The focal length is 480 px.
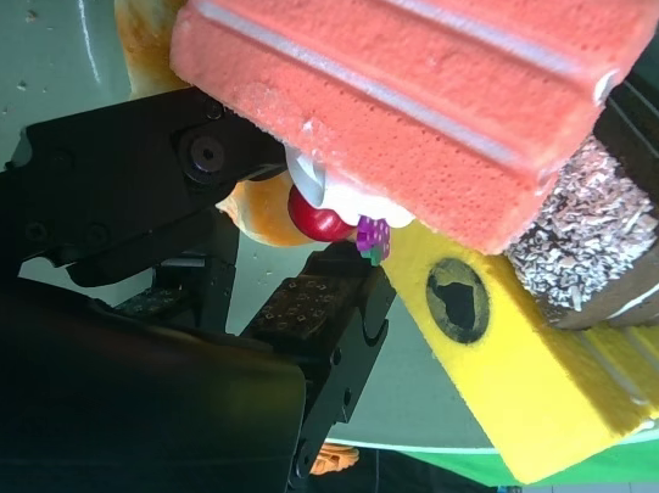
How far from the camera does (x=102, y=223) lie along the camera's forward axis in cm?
7.1

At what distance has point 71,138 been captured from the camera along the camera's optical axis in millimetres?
67

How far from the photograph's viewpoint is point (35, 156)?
64 millimetres

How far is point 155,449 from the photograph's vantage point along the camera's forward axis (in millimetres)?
54

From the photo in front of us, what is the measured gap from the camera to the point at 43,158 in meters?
0.065

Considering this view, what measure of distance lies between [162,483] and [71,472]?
11mm

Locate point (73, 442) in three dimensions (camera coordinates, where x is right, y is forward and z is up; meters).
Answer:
(-0.027, 0.048, -0.021)

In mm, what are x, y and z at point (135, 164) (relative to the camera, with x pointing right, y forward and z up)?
(-30, 72, 13)

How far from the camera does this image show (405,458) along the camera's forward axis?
90.5 centimetres

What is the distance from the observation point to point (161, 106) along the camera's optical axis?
0.243 ft

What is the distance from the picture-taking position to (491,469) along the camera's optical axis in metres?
0.510

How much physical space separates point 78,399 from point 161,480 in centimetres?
1.5

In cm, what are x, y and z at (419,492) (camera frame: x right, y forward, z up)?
(16.9, 88.8, -46.3)

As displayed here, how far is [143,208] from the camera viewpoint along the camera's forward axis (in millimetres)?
74
